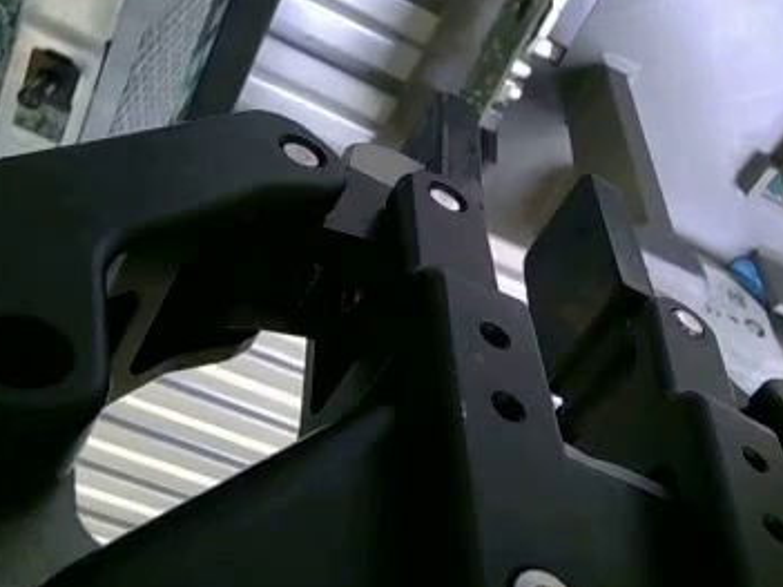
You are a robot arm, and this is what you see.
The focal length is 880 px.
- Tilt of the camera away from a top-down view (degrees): 35
